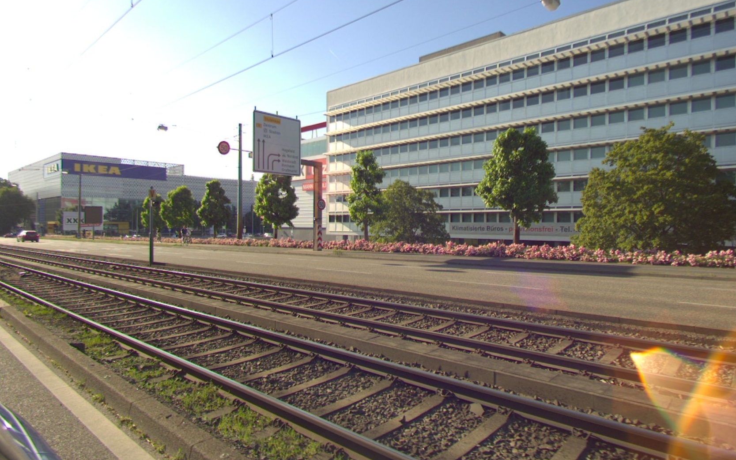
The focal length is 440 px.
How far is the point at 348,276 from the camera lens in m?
14.7

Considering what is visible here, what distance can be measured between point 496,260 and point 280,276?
10.5 metres

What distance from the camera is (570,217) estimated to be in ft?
160

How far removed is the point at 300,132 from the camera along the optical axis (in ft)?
91.5

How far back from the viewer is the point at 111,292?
11.0 meters

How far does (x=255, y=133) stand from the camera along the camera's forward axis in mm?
25476

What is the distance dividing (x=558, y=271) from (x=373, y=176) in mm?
15996

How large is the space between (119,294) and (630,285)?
1306 centimetres

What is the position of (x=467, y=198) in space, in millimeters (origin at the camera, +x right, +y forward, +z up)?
(13112, 57808, 4051)

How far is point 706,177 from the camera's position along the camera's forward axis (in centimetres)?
2879

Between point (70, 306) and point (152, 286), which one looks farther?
point (152, 286)

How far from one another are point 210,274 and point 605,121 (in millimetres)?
45023

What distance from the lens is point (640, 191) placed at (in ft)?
93.0

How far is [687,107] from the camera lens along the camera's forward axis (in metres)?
41.0

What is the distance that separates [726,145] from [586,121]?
12.6 meters

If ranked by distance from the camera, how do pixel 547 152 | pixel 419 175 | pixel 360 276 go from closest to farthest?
pixel 360 276 < pixel 547 152 < pixel 419 175

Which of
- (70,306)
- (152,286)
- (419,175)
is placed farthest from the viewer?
(419,175)

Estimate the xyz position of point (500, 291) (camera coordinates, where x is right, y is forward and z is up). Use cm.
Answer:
(325, 1082, -147)

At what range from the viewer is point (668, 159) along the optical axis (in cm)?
2898

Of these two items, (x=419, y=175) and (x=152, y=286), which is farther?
(x=419, y=175)

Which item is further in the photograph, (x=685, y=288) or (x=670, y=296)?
(x=685, y=288)

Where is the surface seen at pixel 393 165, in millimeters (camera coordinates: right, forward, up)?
(3853, 66883, 9599)

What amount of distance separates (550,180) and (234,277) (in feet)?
54.6
